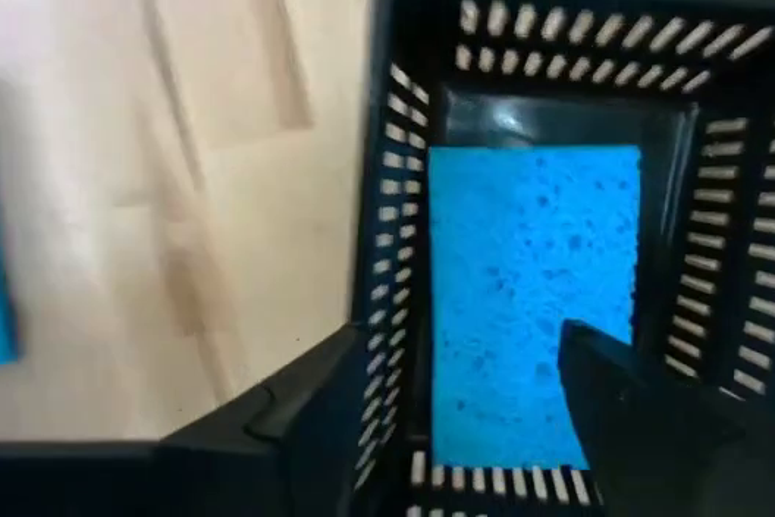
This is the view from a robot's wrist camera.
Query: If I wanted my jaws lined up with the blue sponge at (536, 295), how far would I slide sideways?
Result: Maybe 0.026 m to the right.
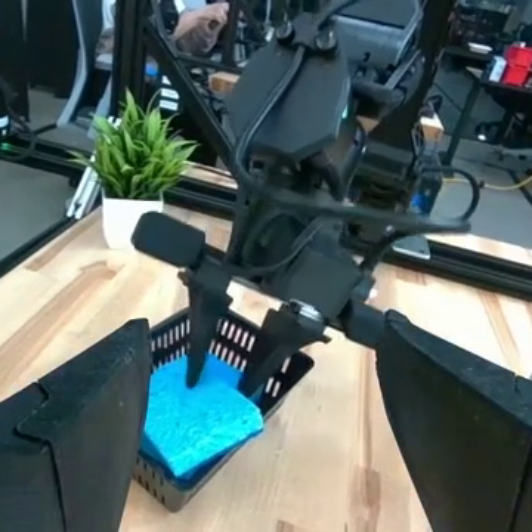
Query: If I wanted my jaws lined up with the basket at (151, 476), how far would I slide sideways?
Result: Maybe 0.056 m to the left.
